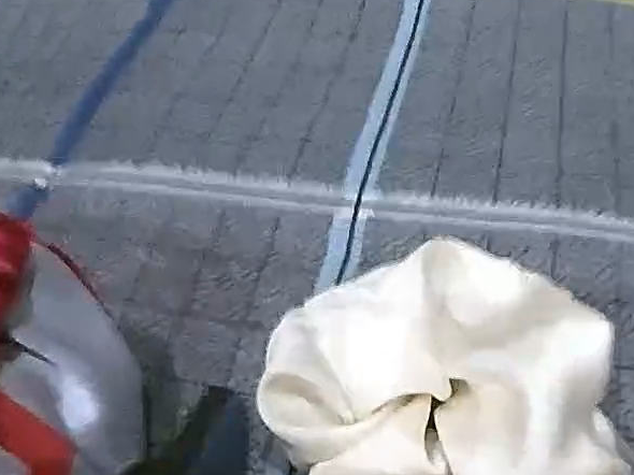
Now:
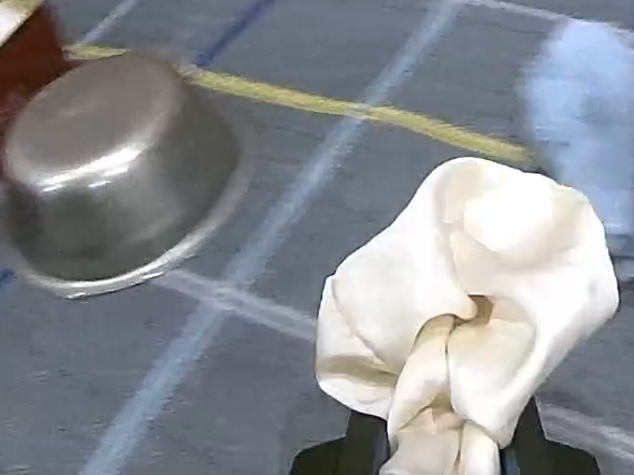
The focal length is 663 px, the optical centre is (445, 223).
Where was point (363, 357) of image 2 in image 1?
moved
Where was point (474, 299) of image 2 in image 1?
moved
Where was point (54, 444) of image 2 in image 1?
out of view
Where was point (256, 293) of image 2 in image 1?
out of view
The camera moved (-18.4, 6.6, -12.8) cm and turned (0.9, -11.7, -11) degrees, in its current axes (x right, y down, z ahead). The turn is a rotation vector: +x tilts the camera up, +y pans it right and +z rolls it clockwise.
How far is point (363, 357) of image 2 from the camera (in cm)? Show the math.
Match in image 1: it moved, so can't triangulate
Estimated depth: about 11.8 cm
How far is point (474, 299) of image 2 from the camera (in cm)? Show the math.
Match in image 1: it moved, so can't triangulate
Estimated depth: about 10.8 cm
